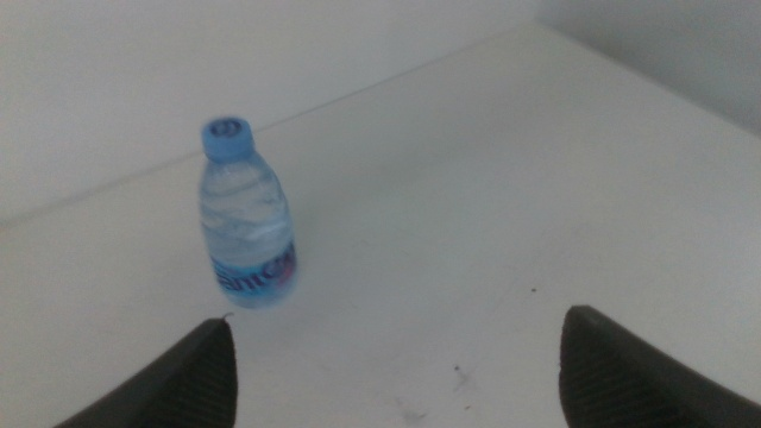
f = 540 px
A curtain is lowered over the photo from its top edge. Which of the blue cap at (226, 134) or the bottle at (246, 225) gets covered first?
A. the bottle
B. the blue cap

B

Suppose a robot must pull the bottle at (246, 225), not push it, so it ends up further off-centre in the image. Which side of the bottle at (246, 225) should the gripper hold, right or left?
A. right
B. left

B

